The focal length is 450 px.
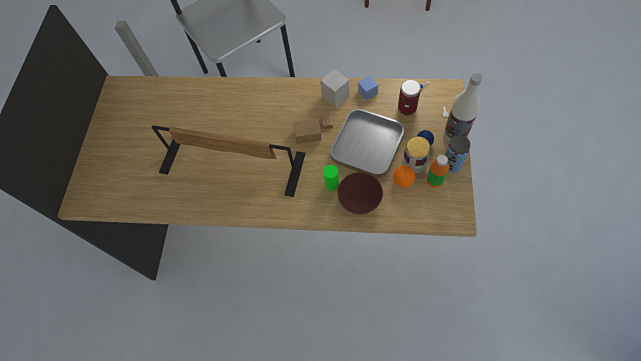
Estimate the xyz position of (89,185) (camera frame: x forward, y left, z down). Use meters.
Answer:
(1.489, 0.768, 0.015)

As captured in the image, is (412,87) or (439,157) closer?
(439,157)

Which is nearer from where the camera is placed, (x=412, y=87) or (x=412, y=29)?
(x=412, y=87)

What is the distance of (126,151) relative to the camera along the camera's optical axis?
5.043ft

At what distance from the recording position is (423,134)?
1420 mm

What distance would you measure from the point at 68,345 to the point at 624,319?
2466 mm

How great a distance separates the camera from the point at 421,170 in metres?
1.409

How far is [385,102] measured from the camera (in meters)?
1.552

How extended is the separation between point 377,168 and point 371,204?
0.422ft

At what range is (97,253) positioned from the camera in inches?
88.18

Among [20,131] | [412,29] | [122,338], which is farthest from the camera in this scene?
[412,29]

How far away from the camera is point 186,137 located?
1.370 metres

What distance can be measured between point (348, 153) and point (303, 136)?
0.155 metres

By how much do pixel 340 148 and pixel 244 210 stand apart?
37.3 centimetres

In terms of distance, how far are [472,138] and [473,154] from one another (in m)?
0.096

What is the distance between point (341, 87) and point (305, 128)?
0.184 meters

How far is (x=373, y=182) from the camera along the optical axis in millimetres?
1383

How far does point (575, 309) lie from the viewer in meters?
1.964

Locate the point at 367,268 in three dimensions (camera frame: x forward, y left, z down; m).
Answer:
(2.110, -0.220, 0.412)

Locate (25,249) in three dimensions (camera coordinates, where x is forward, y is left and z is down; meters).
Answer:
(2.276, 1.497, 0.350)

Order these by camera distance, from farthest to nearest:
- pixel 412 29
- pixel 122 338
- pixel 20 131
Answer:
pixel 412 29 → pixel 122 338 → pixel 20 131

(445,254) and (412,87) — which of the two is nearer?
(412,87)

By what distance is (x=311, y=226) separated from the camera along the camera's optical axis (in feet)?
4.488
